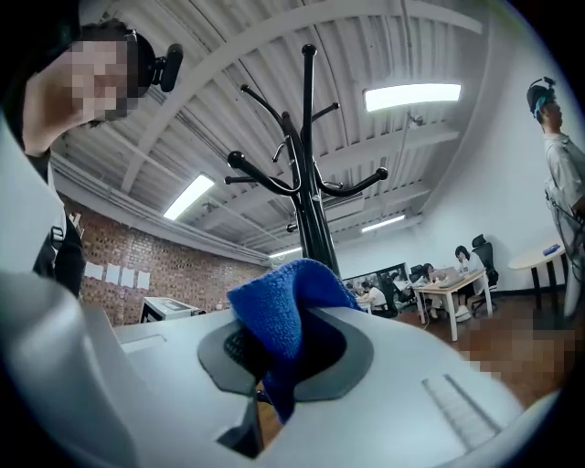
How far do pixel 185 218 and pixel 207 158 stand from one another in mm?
1778

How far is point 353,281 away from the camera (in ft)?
13.77

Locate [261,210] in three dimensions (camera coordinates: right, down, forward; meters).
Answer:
(-0.643, -0.468, 3.069)

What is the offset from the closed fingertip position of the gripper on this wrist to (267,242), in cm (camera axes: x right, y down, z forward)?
(-65.3, 27.3, 382.0)

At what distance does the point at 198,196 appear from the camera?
1.56 metres

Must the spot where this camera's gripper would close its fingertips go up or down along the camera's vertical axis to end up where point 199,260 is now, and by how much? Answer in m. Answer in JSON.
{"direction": "down", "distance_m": 0.648}

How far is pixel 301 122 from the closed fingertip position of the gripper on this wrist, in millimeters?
1934

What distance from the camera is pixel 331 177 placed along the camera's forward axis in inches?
94.22

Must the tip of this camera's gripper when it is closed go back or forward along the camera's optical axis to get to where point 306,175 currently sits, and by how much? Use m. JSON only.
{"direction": "forward", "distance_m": 0.109}

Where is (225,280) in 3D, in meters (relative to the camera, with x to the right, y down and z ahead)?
(-1.795, 1.351, 3.502)

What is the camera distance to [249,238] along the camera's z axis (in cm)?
381.7

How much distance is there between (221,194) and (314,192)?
2648mm

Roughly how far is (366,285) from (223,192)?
11.470 feet

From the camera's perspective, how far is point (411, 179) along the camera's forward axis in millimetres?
2557

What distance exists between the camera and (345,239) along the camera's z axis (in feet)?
14.43

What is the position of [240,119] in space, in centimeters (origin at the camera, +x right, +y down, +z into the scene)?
(-58.0, -131.7, 131.0)

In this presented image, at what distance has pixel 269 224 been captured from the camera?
3.64 metres

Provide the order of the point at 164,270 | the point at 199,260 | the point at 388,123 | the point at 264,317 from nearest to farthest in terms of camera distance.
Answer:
the point at 264,317 → the point at 388,123 → the point at 164,270 → the point at 199,260

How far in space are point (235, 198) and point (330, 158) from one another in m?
1.83

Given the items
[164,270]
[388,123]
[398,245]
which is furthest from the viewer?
[398,245]

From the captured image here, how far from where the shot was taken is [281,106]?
124.0 centimetres

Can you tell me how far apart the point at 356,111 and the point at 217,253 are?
4.07 metres

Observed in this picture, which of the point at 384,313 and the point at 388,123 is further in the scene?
the point at 384,313

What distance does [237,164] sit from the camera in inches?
5.77

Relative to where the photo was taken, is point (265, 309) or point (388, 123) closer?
point (265, 309)

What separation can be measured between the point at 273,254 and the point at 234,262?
125.7 centimetres

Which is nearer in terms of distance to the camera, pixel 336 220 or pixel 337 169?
pixel 337 169
